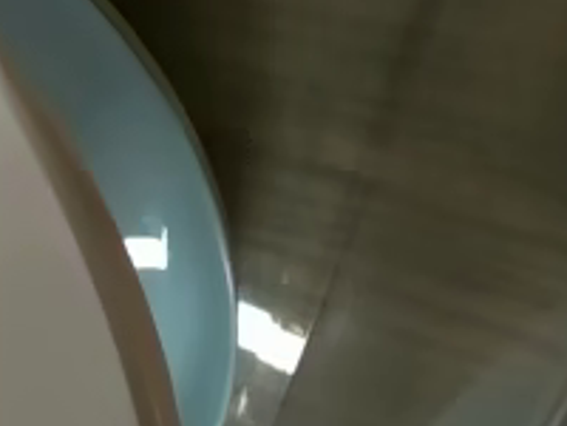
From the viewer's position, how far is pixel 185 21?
0.180 meters

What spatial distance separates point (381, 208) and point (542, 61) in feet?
0.142

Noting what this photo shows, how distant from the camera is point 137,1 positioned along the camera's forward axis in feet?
0.586

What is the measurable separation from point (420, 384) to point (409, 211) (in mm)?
46

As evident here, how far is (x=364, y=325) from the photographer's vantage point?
0.213 metres

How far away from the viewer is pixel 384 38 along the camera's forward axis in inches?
7.14

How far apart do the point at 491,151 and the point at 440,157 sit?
0.010m

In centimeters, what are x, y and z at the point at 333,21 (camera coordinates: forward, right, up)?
(18.0, 0.9, 3.7)

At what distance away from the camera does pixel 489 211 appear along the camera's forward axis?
19.9cm

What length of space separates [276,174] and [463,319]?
55 mm

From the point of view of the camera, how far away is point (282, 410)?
225mm

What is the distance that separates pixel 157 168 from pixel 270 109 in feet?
0.091

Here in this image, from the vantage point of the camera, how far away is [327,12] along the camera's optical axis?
7.07 inches

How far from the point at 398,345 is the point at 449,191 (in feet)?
0.132

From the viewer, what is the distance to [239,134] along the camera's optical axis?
192 millimetres

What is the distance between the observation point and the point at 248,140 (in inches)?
7.56

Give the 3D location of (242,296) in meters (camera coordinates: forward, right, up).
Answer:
(0.210, -0.010, -0.019)

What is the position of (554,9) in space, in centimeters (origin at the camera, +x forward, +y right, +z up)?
(17.8, 5.0, 3.8)
